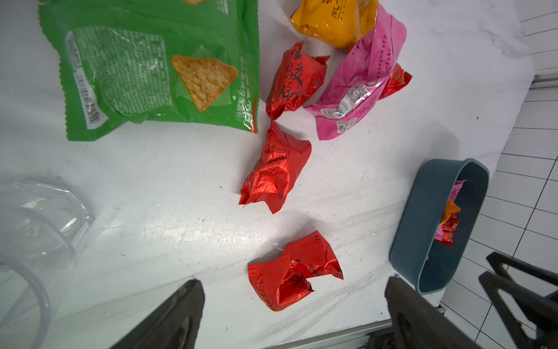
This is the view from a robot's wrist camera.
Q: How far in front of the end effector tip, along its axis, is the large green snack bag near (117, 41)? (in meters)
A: 0.07 meters
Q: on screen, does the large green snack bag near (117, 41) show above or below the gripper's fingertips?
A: above
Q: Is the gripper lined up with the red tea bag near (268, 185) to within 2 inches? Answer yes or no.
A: yes
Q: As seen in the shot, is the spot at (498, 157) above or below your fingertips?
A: above
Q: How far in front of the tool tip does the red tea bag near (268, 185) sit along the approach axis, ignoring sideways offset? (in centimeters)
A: 12 centimeters
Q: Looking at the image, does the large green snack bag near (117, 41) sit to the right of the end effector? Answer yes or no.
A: no
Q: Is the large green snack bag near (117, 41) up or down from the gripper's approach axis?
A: up
